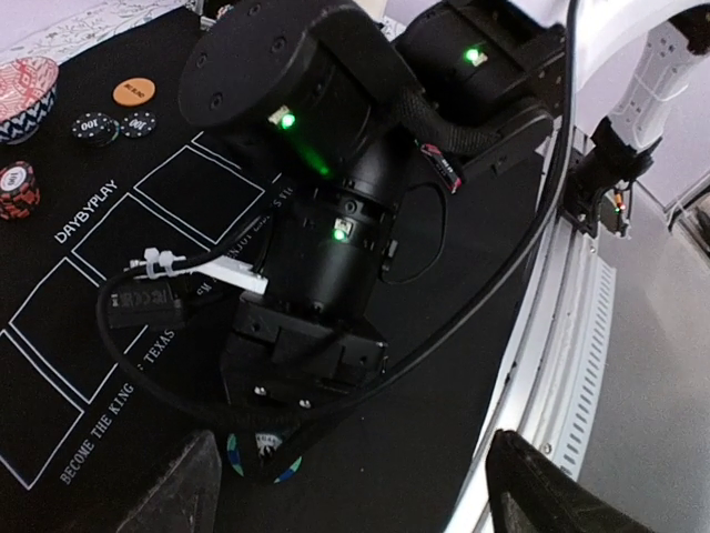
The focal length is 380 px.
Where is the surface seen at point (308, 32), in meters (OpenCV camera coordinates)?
(-0.012, -0.066, 0.095)

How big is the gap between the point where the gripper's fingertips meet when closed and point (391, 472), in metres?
0.171

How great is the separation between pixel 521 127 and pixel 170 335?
0.244 meters

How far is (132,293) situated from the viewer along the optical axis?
163mm

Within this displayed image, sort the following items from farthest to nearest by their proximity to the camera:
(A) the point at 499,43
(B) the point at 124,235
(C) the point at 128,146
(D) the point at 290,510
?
(C) the point at 128,146 → (B) the point at 124,235 → (D) the point at 290,510 → (A) the point at 499,43

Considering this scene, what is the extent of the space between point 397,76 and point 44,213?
0.996 ft

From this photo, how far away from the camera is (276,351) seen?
14.8 cm

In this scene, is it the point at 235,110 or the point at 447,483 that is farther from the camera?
the point at 447,483

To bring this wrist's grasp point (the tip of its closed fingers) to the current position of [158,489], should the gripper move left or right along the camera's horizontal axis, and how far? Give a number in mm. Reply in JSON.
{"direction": "left", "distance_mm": 40}

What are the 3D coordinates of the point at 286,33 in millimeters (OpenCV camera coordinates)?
(-19, -68, 98)

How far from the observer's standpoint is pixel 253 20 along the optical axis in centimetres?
10.7

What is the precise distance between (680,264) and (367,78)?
723 millimetres

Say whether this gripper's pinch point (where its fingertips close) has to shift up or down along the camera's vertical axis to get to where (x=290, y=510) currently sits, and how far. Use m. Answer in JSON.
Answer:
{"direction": "down", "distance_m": 0.106}

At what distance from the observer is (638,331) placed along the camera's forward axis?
384 mm

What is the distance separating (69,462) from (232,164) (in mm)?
277

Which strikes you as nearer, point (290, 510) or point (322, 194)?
point (322, 194)

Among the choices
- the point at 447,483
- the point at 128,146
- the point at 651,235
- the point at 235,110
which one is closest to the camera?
the point at 235,110

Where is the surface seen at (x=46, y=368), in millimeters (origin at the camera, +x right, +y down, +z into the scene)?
(-211, 73, 195)

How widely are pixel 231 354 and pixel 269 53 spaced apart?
0.122 meters

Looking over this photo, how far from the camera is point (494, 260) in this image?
36.1 cm

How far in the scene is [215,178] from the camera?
1.038 feet

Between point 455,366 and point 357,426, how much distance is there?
0.315ft

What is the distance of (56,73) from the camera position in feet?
0.850

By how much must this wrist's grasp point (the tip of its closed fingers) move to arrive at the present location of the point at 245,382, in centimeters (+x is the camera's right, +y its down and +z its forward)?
(-4.8, 0.3, 6.8)

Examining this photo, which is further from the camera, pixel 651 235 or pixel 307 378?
pixel 651 235

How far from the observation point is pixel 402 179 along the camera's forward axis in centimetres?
17.5

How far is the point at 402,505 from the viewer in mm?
222
